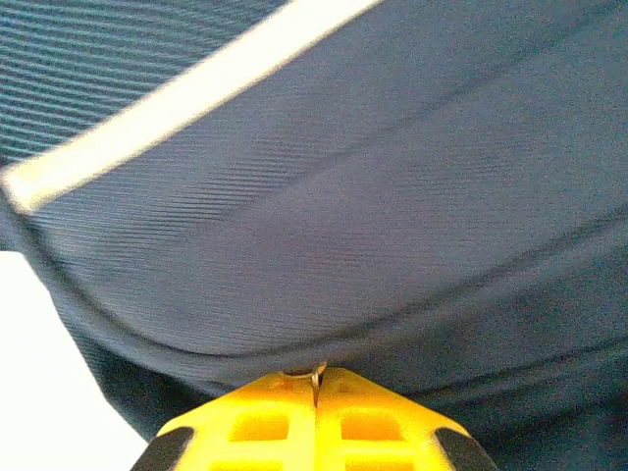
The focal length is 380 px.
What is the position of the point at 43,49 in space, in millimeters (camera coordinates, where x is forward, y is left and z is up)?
(77, 55, 38)

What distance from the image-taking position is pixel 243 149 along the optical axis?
0.074 m

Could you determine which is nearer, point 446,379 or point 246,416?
point 246,416

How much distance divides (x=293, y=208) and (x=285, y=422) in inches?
1.57

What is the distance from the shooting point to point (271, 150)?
7.4 cm

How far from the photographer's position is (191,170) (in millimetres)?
75

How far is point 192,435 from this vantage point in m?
0.061

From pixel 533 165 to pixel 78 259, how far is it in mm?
94

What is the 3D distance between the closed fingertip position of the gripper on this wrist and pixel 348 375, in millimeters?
12

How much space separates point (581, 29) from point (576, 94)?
0.011 m

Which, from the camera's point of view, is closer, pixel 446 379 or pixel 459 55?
pixel 459 55

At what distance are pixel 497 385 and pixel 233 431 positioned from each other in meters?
0.070

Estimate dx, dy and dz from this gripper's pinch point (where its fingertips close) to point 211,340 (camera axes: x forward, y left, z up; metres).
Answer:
(-0.014, 0.023, 0.014)

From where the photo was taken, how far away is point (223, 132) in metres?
0.074

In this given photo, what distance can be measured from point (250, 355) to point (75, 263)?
4.2cm

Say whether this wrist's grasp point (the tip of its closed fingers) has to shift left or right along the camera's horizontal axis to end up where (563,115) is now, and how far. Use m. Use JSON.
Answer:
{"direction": "right", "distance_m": 0.044}

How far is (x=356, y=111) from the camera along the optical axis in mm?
73

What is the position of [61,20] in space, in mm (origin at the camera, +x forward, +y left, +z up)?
(76, 51, 43)

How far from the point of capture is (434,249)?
75 mm

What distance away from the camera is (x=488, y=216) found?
7.3 cm

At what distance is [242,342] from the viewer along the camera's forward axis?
0.259 feet

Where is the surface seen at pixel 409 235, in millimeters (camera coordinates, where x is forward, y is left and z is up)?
(75, -18, 0)
